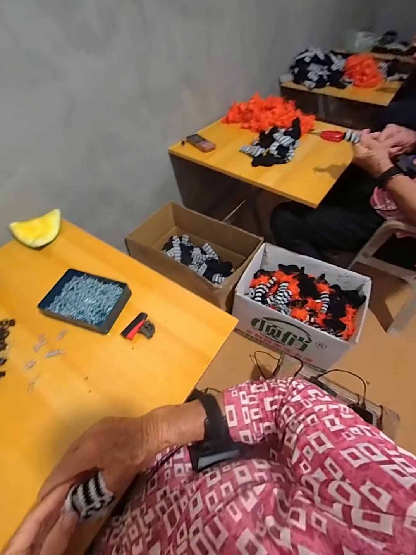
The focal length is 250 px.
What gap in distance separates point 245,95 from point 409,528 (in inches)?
58.17

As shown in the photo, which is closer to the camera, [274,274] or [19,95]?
[19,95]

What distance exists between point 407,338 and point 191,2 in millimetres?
1409

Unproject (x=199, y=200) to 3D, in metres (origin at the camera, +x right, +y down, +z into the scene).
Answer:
(-0.044, -0.389, 1.253)

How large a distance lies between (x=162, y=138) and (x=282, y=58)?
42.09 inches

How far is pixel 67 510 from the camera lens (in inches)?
10.68

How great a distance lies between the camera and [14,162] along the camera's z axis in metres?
0.594

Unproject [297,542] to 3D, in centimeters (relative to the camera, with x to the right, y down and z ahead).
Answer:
(6.7, 19.7, 18.6)

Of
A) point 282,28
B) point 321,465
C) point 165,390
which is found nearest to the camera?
point 321,465

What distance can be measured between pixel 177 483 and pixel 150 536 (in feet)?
0.211

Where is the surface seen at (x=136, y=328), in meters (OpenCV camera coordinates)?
(-0.137, 0.098, 0.479)

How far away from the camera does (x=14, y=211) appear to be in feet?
2.037

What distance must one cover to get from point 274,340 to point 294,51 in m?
1.714

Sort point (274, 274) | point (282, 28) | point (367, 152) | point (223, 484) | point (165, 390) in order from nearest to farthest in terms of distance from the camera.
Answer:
point (223, 484)
point (165, 390)
point (367, 152)
point (274, 274)
point (282, 28)

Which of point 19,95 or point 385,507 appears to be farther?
point 19,95

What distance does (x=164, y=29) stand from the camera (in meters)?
0.740

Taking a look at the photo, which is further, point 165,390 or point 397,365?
point 397,365

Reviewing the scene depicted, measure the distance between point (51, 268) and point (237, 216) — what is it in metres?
0.824

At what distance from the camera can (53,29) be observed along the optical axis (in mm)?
547

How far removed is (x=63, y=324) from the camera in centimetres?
48.6

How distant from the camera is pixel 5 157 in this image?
1.891 feet

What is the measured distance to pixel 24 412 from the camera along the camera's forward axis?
0.392m

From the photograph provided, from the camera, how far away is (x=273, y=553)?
197mm
